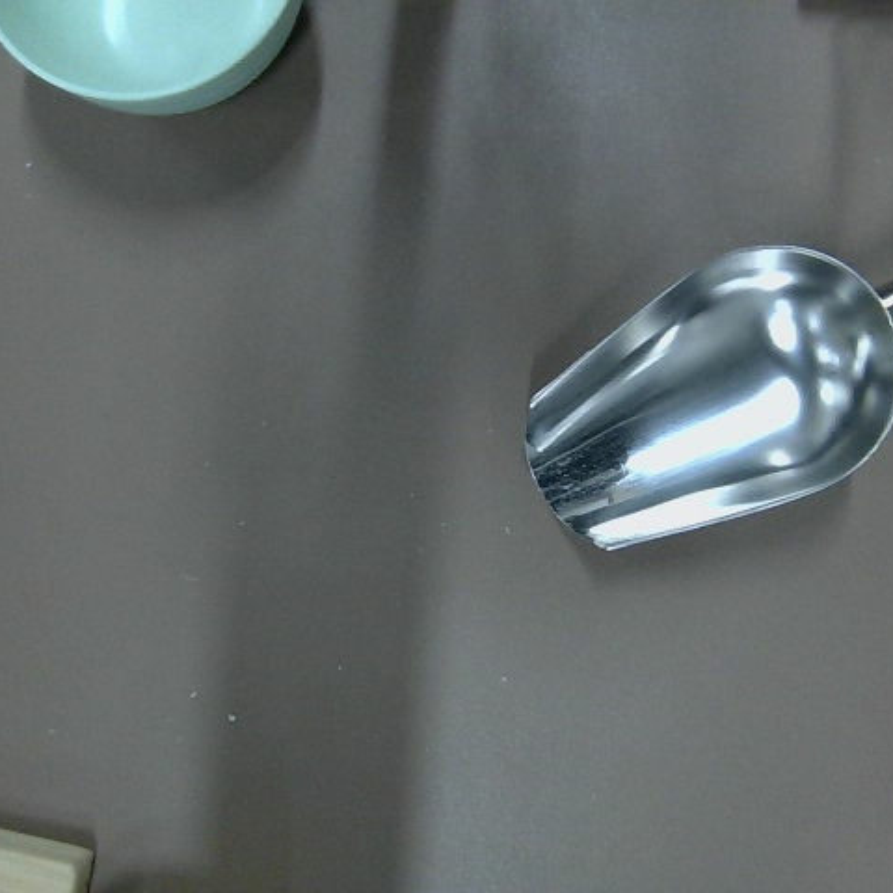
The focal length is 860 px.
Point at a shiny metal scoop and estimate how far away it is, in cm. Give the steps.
Location: (750, 389)
Endpoints: (770, 247), (845, 475)
Size in the image = √((845 - 770)² + (475 - 247)²) = 240 px
Actual size ≈ 9.2 cm
Depth = focal length × actual size / size in the image = 860 × 9.2 / 240 = 33.0 cm
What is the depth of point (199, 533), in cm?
37.4
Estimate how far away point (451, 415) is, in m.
0.37
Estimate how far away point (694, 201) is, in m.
0.37
